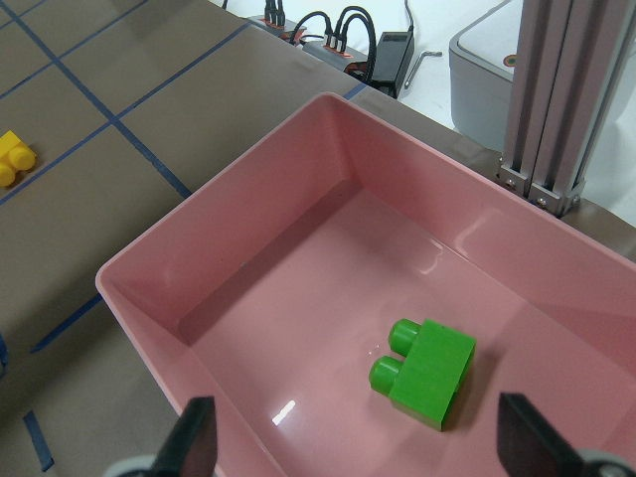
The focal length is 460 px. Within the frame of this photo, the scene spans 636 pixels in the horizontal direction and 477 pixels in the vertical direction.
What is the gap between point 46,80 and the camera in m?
0.721

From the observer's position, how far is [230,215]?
389 mm

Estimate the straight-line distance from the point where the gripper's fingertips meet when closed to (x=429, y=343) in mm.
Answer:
174

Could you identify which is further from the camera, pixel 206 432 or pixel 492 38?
pixel 492 38

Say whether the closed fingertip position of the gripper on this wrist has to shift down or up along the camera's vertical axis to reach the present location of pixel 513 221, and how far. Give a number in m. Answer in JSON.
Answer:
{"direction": "up", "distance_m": 0.069}

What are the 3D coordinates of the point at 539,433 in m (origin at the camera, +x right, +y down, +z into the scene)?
(0.056, 0.051, 0.118)

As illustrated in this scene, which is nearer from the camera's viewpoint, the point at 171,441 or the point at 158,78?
the point at 171,441

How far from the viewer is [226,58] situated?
24.94 inches

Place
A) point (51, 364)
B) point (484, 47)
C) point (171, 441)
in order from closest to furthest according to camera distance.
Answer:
point (171, 441)
point (51, 364)
point (484, 47)

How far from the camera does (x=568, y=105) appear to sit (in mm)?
309

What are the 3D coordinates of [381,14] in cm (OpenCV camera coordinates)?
(9.0, -34.8, 72.3)

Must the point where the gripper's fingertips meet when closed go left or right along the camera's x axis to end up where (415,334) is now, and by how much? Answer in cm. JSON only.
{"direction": "right", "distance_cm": 5.5}

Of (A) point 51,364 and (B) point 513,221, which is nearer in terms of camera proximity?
(B) point 513,221

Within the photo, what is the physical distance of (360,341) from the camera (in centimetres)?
36.9

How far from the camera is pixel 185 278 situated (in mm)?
394

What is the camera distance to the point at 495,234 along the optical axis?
1.075ft

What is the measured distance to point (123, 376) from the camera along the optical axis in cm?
40.8

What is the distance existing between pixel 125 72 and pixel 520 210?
0.612 metres

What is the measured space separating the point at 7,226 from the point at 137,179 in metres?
0.174

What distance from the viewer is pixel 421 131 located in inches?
18.67

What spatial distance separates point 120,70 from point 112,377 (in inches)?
18.80

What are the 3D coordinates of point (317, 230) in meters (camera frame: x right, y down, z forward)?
(-0.006, -0.005, 0.436)

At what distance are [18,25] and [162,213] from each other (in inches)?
25.67

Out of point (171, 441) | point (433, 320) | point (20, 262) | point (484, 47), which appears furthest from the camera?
point (20, 262)

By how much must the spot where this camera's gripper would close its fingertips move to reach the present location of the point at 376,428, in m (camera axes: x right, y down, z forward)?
(0.027, 0.080, 0.172)

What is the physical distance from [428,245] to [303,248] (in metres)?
0.114

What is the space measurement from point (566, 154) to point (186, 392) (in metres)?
0.316
